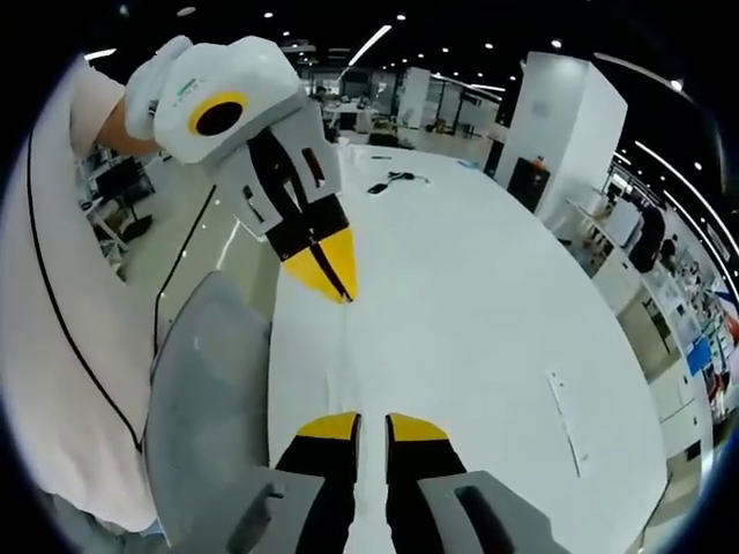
> depth check: the spot at x=480, y=156 beyond the spot at x=430, y=267?
A: No
B: Yes
B: Yes
> How far is the spot at x=536, y=185 from me, looking through this camera?
A: 130.2 in
B: 76.6 in
C: 221.3 in
B: 76.6 in
> I'm trying to figure out if the spot at x=244, y=221 or the spot at x=509, y=201 is closer to the camera. Which?
A: the spot at x=509, y=201
B: the spot at x=244, y=221
B: the spot at x=244, y=221
> distance camera the spot at x=550, y=373
A: 8.1 in
B: 17.0 in
C: 3.9 in
B: 17.0 in
